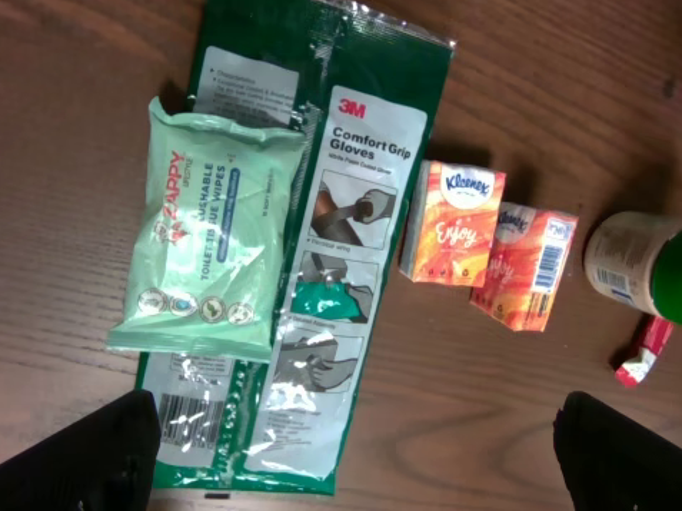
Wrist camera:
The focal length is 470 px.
- Pushing the barcode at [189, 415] in a straight line until it touches the green glove pack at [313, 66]: which way does the barcode travel in the camera's view, left or right?
a: left
b: right
- b
- Scanning the camera image from right to left, does the jar show up later than the gripper?
a: yes
b: no
- b
- Suppose the green glove pack slid a tiny bit left within the picture. Would its on-screen distance from the jar grow?
a: no
b: yes
- b
- Would swinging the camera left bring the barcode closer to the middle of the image?
a: no
b: yes
- b
